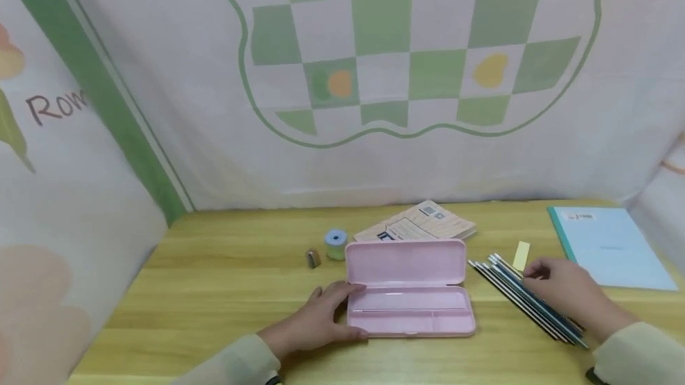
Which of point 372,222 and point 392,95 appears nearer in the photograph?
point 392,95

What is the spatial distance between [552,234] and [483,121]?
28.8cm

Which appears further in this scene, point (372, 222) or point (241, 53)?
point (372, 222)

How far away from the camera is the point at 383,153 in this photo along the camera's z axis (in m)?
0.668

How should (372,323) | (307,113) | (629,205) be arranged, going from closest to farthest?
1. (372,323)
2. (307,113)
3. (629,205)

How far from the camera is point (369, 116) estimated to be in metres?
0.597

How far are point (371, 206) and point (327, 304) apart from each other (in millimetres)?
336

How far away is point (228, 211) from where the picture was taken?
81.9cm

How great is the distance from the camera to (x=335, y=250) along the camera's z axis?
672 millimetres

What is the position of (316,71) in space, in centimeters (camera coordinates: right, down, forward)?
(-4.1, -21.6, 54.1)

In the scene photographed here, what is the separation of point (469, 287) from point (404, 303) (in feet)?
0.415

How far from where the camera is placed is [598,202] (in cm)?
68.0

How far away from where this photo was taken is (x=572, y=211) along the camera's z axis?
2.233 feet

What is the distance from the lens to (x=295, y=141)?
643mm

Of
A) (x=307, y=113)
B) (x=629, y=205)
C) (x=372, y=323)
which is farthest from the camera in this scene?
(x=629, y=205)

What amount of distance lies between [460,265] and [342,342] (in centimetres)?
24.1

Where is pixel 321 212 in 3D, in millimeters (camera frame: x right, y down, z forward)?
(-51, 53, 796)

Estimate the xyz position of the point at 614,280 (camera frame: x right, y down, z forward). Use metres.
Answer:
(0.460, 0.165, 0.539)

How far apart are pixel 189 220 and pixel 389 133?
524 mm

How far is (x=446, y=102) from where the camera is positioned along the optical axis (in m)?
0.567

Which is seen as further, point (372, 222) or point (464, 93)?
point (372, 222)

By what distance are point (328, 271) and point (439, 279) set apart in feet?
0.685

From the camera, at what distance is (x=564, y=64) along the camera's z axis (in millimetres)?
515
